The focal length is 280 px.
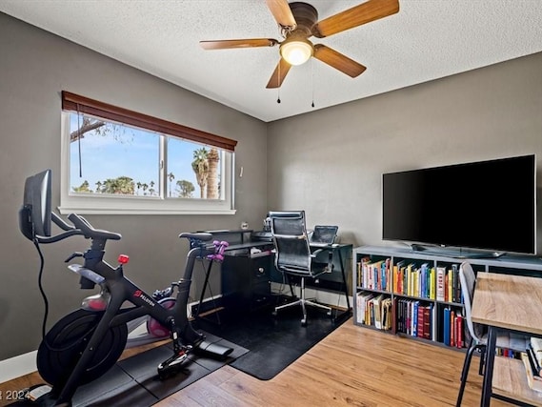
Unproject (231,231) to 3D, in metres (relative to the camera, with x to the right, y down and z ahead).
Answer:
(-0.47, 0.34, 3.47)

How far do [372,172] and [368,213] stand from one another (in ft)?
1.49

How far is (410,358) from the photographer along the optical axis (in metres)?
2.12

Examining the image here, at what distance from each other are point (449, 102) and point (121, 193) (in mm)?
3196

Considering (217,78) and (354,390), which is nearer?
(354,390)

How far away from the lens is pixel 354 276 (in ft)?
9.16

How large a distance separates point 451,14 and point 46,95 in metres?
2.88

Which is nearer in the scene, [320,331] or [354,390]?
[354,390]

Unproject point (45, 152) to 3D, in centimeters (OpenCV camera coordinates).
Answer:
(-165, -38, 214)

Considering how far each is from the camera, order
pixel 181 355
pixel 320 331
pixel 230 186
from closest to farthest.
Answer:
1. pixel 181 355
2. pixel 320 331
3. pixel 230 186

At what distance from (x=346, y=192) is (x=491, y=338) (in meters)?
2.40

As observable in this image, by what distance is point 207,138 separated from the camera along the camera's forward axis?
322cm

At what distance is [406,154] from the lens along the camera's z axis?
293cm

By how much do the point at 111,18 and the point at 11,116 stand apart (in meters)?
0.95

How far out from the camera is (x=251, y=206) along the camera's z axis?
3877 millimetres

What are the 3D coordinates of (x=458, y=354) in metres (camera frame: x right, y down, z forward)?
(1.47, 1.18, 2.16)

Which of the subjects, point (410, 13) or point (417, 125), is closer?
point (410, 13)

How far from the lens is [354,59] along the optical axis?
2400 millimetres

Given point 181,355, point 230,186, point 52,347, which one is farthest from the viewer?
point 230,186

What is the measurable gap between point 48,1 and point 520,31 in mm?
3188

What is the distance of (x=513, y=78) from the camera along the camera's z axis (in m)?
2.34

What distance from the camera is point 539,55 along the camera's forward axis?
2226 mm

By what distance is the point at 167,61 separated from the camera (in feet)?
8.21
